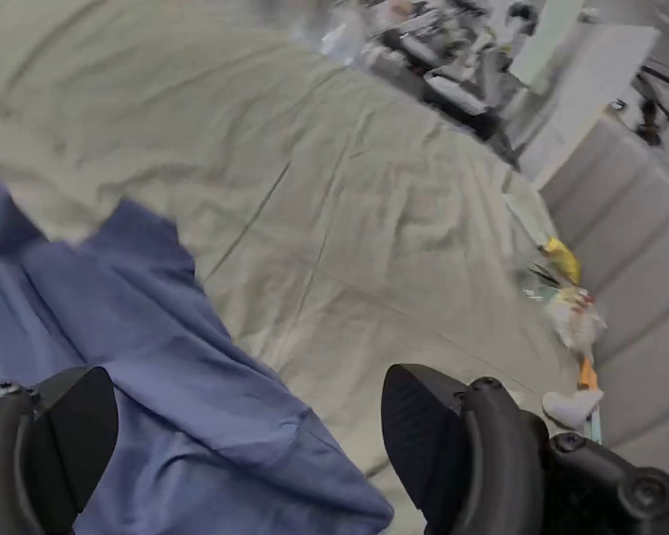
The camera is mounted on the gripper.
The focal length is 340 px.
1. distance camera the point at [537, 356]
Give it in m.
0.448 m from the camera.
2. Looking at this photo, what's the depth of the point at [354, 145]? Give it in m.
Close to 0.520 m.
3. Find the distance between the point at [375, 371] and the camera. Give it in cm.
29.8 cm, roughly.
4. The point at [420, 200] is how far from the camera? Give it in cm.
Somewhere near 51.5 cm.
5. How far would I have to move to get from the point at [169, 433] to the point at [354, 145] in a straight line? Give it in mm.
Close to 472 mm.
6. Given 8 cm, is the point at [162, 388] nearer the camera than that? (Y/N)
N
